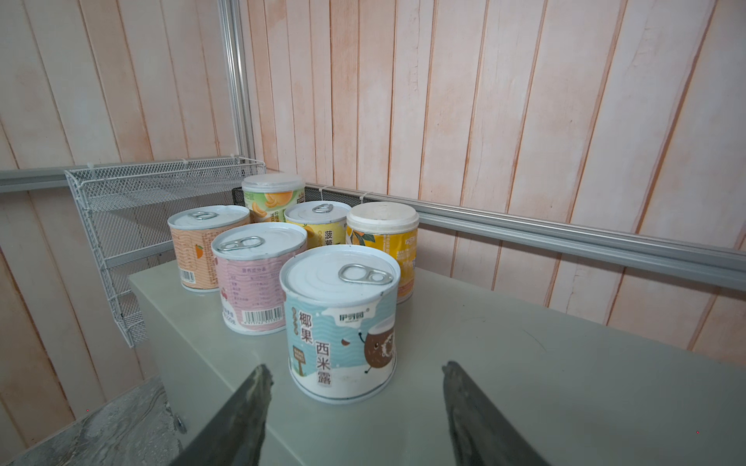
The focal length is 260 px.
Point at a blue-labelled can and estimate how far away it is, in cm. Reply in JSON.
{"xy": [343, 322], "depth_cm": 13.6}
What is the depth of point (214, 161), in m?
0.630
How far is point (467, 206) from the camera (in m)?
0.428
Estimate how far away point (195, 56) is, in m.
0.584
